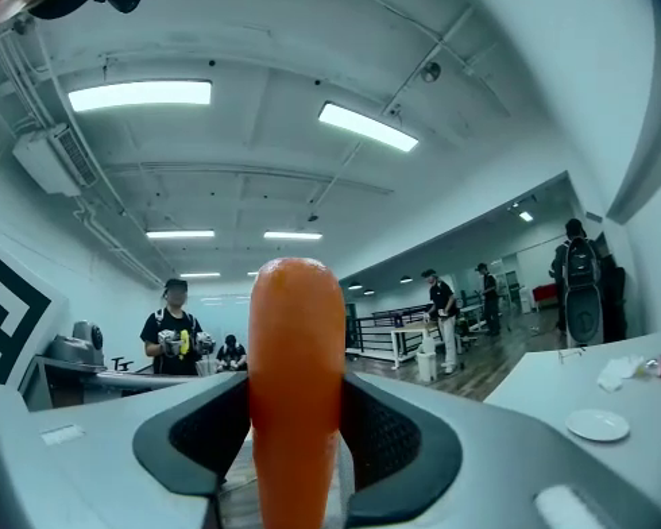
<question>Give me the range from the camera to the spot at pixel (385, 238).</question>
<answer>3.97 m</answer>
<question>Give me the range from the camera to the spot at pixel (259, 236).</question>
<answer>4.98 m</answer>
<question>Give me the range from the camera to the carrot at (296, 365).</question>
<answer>0.09 m</answer>
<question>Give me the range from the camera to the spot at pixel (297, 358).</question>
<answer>0.09 m</answer>
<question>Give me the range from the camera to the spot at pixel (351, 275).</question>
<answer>4.96 m</answer>
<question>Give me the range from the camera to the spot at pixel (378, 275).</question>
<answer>5.88 m</answer>
